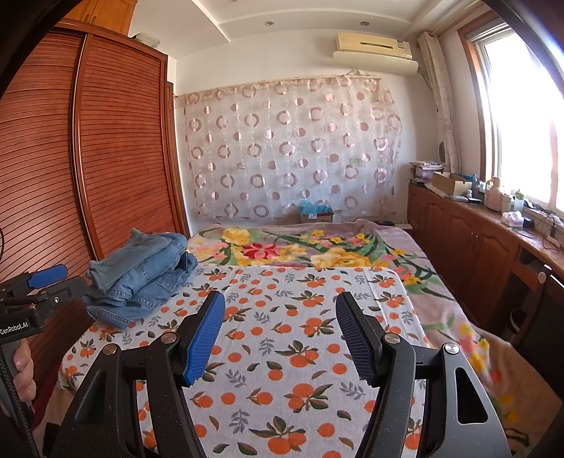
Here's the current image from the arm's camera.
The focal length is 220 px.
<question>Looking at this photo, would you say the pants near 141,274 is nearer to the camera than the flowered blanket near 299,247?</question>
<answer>Yes</answer>
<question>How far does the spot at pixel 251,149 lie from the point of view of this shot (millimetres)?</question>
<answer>2051mm</answer>
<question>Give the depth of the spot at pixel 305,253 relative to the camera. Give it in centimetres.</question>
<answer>119.6cm</answer>
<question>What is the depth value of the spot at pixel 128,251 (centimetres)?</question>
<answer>44.3cm</answer>
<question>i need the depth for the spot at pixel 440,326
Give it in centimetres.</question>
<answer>57.4cm</answer>
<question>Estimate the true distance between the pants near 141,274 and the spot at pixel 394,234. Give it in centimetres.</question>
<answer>142.7cm</answer>
